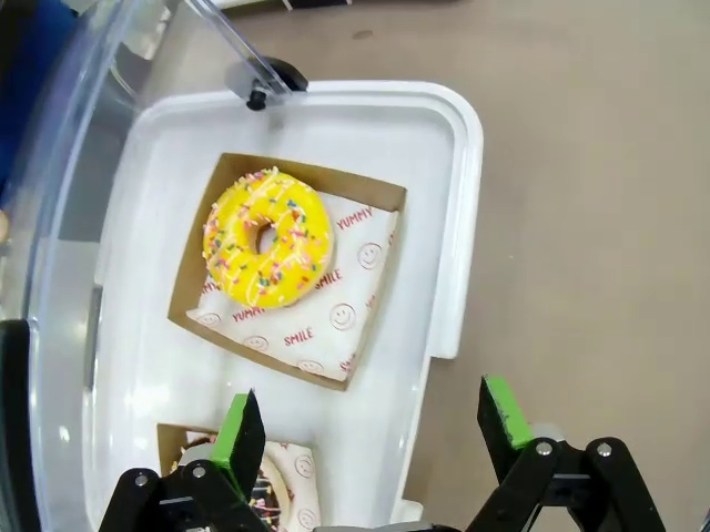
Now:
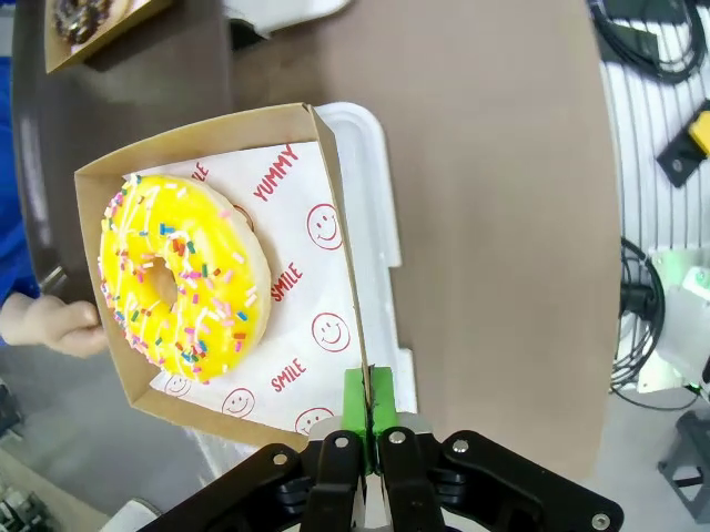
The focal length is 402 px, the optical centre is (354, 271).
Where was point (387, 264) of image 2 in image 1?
[434, 352]
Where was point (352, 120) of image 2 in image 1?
[438, 109]
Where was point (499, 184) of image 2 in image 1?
[627, 268]
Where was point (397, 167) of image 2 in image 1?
[485, 204]
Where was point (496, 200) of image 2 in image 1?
[619, 291]
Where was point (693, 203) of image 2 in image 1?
out of view
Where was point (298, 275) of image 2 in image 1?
moved
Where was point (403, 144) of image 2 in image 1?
[501, 173]
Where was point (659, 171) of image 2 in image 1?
out of view
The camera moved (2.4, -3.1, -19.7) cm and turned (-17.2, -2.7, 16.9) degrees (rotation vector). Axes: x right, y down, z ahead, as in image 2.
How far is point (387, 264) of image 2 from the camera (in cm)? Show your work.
In image 1: (434, 352)
Lens distortion: small
Without the rotation = (434, 352) rotated by (17.2, 2.7, -16.9) degrees = (456, 202)
Shift in x = 456 - 387 = 69 px
Pixels from centre = 456 - 354 = 102 px
Depth = (focal length * move right - pixels from centre * move ahead) / shift = (402 * 2.4 - 102 * (-19.7)) / 69 = (964.8 - (-2009.4)) / 69 = 2974.2 / 69 = 43.1 cm
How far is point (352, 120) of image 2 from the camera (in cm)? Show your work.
In image 1: (438, 109)
Lens distortion: too large to triangulate
Estimated depth: about 40.1 cm
